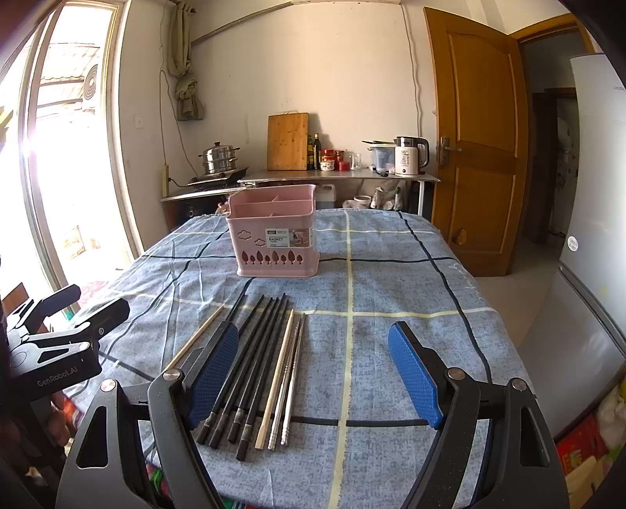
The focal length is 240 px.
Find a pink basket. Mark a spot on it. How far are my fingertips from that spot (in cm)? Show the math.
Where the fingertips would meet: pixel (313, 329), depth: about 12.9 cm
Pink basket: pixel (270, 221), depth: about 37.2 cm
Forward = object depth - fingertip depth = 37.2 - 12.9 = 24.3 cm
Right of the fingertips: about -6.5 cm
Down from the fingertips: about -10.1 cm
Straight-line distance = sqrt(forward^2 + right^2 + down^2) = sqrt(24.3^2 + (-6.5)^2 + (-10.1)^2) = 27.1 cm
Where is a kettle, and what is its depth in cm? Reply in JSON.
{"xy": [407, 145], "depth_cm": 115.9}
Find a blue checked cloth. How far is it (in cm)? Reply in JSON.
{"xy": [385, 266], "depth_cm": 42.0}
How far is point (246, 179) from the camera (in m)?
1.37
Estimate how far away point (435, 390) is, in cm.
6.5
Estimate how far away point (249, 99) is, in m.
1.50
